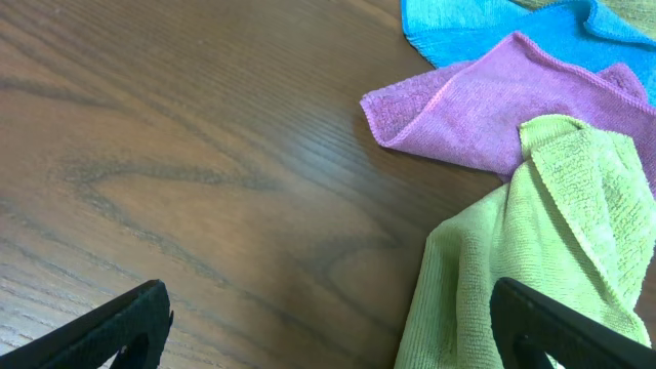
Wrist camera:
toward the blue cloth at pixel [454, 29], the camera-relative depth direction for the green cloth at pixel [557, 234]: farther
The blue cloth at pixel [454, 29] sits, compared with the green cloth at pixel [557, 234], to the left in the photo.
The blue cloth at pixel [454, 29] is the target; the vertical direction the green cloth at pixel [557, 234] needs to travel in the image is up.
